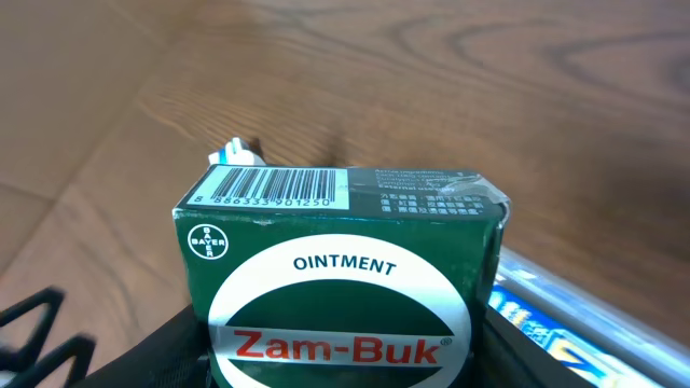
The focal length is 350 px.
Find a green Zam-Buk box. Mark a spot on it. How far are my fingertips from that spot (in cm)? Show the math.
Where the fingertips would meet: pixel (341, 321), depth: about 9.5 cm
Green Zam-Buk box: pixel (341, 257), depth: about 6.7 cm
Ahead = object depth - fingertip depth = 6.7 - 9.5 = -2.8 cm
Right of the fingertips: about 0.0 cm
Down from the fingertips: about -2.2 cm
Straight-line distance = sqrt(ahead^2 + right^2 + down^2) = sqrt((-2.8)^2 + 0.0^2 + (-2.2)^2) = 3.6 cm
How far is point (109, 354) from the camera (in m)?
0.45
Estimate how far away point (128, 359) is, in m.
0.07
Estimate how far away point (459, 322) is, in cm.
7.2
